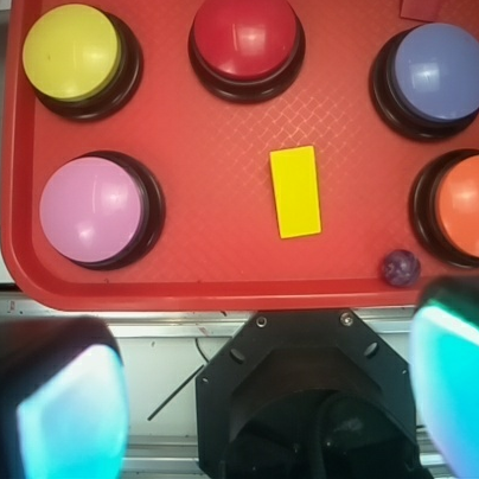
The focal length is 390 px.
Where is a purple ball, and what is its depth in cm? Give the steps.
Position in the image: (400, 270)
Edges: (382, 267), (420, 267)
Size in pixels = 420 - 382 = 38 px
Physical size ~ 2.5 cm
Distance = focal length * physical size / size in pixels = 390 * 2.5 / 38 = 25.7 cm
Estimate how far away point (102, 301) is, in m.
0.27
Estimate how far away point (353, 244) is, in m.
0.29
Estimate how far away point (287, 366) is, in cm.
22.9
